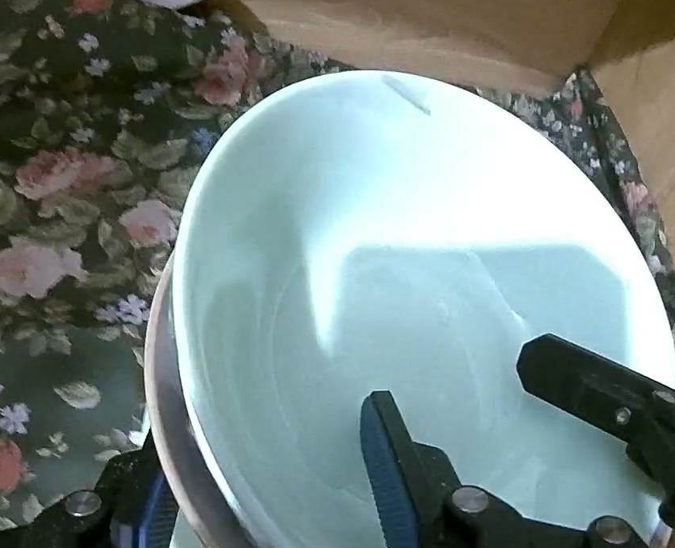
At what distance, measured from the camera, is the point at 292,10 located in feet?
1.257

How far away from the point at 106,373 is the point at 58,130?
7.03 inches

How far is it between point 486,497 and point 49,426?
0.169 m

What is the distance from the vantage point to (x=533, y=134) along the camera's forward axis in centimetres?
14.9

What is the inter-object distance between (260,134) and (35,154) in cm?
21.8

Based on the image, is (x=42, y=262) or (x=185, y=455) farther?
(x=42, y=262)

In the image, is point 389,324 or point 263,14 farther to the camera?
point 263,14

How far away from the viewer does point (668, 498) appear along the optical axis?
85mm

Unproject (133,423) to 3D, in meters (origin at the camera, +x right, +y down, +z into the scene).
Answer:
(-0.082, 0.061, 0.180)

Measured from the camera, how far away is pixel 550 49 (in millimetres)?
469

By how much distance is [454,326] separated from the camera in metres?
0.158

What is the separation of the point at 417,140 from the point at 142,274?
0.501ft

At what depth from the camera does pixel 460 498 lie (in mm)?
77

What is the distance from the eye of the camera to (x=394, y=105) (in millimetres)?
141

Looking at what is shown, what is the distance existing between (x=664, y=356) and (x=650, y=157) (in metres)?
0.386

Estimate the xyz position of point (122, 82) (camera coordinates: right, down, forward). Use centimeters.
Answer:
(-13.8, -12.8, 28.4)

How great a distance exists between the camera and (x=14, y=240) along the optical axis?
0.707 feet

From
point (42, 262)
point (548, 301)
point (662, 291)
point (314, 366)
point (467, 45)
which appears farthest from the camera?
point (467, 45)

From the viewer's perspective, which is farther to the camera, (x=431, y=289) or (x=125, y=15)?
(x=125, y=15)

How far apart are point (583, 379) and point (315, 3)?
1.244 ft

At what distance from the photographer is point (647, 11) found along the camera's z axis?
0.390 m

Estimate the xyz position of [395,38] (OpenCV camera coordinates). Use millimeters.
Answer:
(60, -224, 430)

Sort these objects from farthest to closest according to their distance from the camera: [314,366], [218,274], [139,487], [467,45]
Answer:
[467,45] → [314,366] → [218,274] → [139,487]
